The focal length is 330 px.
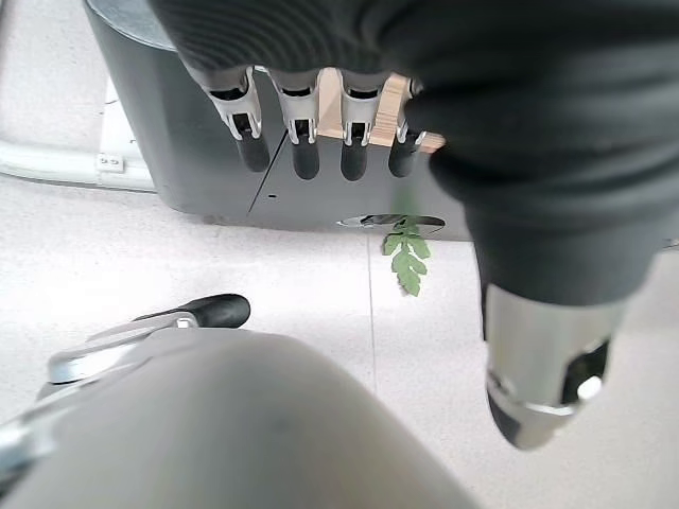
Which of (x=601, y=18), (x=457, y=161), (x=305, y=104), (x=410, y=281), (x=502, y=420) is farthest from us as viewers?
(x=410, y=281)

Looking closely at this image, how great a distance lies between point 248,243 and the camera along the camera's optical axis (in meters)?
0.694

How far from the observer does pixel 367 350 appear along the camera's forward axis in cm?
77.5

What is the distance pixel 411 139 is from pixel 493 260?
11.8 cm

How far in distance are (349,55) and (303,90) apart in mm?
81

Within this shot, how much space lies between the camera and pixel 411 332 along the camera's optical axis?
0.844 metres

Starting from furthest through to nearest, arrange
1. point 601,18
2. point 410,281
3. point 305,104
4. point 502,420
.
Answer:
point 410,281
point 305,104
point 502,420
point 601,18

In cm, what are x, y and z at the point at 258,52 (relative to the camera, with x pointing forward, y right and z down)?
(8.3, -2.2, -5.5)

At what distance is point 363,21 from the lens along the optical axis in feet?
0.201

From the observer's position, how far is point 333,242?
78.3cm

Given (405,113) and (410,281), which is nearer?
(405,113)

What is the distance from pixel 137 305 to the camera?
60.4cm

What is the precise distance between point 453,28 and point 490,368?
78 mm

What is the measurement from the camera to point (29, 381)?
538 mm

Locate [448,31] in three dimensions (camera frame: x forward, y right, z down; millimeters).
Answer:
(52, 16, -38)

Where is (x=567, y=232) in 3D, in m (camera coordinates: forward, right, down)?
(0.060, 0.040, -0.007)

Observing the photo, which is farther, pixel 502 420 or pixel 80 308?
pixel 80 308

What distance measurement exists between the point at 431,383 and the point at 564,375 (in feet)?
2.712

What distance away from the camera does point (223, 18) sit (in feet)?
0.243

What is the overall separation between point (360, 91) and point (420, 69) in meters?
0.105

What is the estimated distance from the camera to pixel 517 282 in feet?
0.238

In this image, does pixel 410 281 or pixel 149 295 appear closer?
pixel 149 295

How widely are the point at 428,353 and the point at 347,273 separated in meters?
0.304
